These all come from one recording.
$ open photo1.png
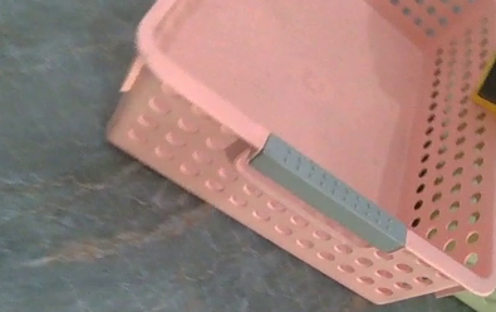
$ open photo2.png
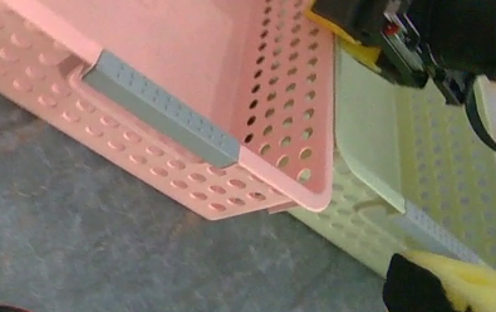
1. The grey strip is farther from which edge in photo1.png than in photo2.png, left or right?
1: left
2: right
1
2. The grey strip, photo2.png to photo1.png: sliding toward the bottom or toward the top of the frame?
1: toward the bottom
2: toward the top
1
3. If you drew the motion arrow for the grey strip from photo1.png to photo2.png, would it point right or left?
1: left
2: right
1
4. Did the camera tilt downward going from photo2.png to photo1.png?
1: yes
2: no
2
